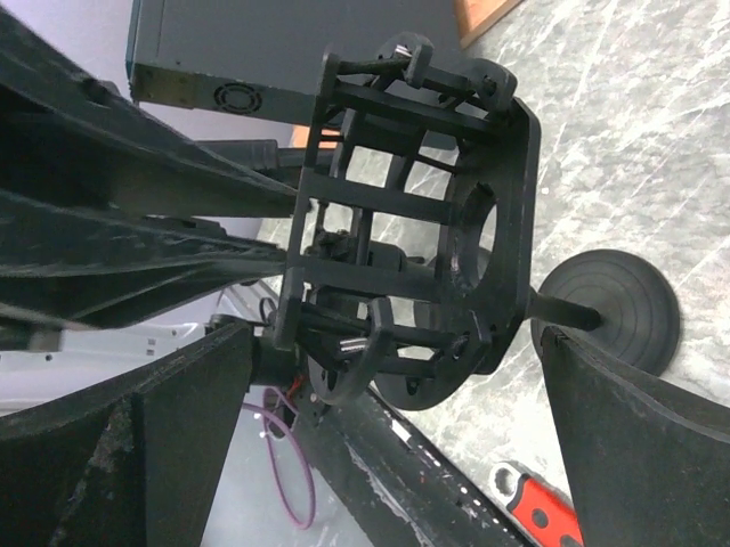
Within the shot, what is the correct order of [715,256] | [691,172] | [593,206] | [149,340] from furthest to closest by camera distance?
[149,340]
[593,206]
[691,172]
[715,256]

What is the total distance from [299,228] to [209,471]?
76 millimetres

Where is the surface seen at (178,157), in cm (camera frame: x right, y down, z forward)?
(-5.8, -3.6, 16.1)

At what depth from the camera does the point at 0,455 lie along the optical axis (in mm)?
66

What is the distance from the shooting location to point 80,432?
0.080m

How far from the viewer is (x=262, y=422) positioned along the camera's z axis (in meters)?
0.709

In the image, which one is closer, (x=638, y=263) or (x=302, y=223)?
(x=302, y=223)

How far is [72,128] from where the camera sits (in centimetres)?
14.1

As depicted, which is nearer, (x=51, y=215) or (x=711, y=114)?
(x=51, y=215)

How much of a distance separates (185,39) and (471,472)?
0.423 meters

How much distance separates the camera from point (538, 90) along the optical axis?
0.443 meters

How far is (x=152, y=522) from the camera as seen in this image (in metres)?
0.100

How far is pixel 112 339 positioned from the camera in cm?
49.2

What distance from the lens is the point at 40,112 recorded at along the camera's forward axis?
136mm

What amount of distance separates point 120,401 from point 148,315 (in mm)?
107

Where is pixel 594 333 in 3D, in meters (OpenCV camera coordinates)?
(0.166, 0.043, 0.342)

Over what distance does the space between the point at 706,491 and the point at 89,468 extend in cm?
9.0
